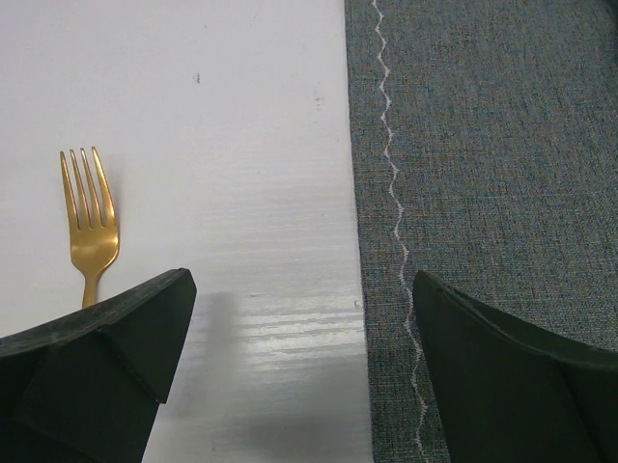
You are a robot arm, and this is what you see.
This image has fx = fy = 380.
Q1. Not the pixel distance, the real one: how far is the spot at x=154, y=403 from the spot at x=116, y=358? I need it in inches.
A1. Around 1.2 inches

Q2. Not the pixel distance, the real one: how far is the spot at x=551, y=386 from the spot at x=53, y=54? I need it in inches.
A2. Around 11.9 inches

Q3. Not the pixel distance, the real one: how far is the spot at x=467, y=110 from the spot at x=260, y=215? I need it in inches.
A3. Around 5.1 inches

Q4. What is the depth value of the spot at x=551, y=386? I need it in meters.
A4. Around 0.063 meters

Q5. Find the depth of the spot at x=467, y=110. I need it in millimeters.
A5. Around 212 millimeters

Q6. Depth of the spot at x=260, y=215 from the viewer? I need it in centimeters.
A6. Around 19.4 centimeters

